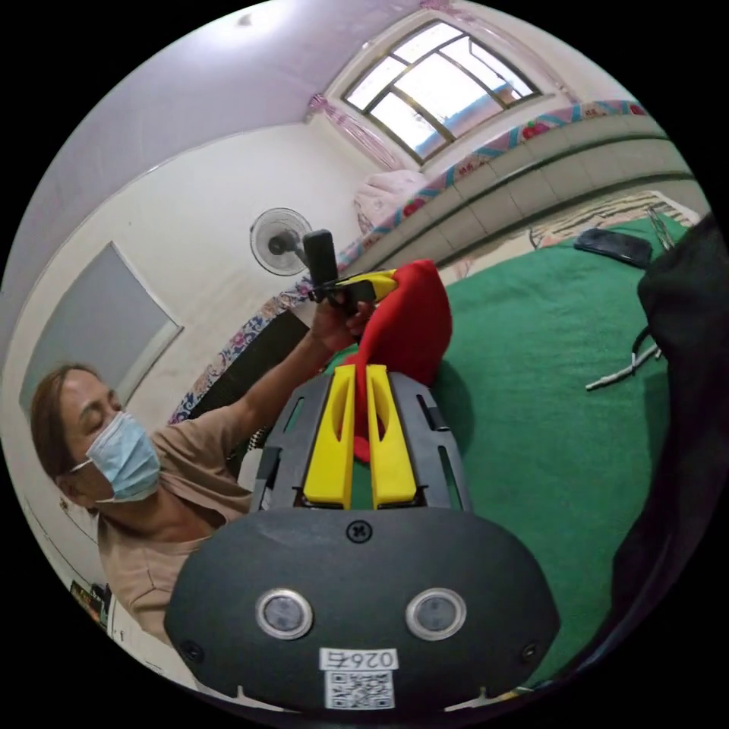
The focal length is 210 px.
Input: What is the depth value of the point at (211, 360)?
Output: 146.7 centimetres.
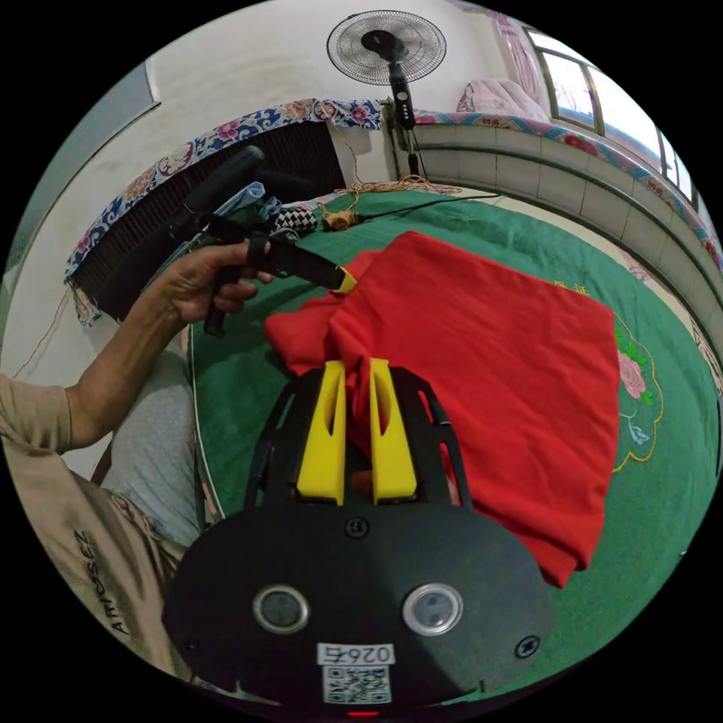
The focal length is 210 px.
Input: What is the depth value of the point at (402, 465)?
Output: 6.7 centimetres.
